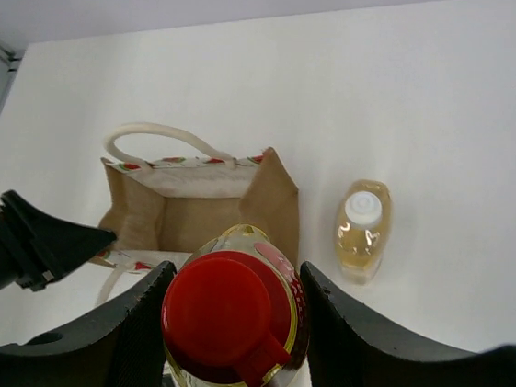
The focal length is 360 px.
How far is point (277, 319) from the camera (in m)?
0.100
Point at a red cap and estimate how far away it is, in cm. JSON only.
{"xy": [219, 324], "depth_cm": 9.7}
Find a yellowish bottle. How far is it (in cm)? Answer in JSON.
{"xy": [363, 218], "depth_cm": 30.7}
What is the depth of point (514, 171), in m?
0.453
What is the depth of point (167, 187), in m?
0.520
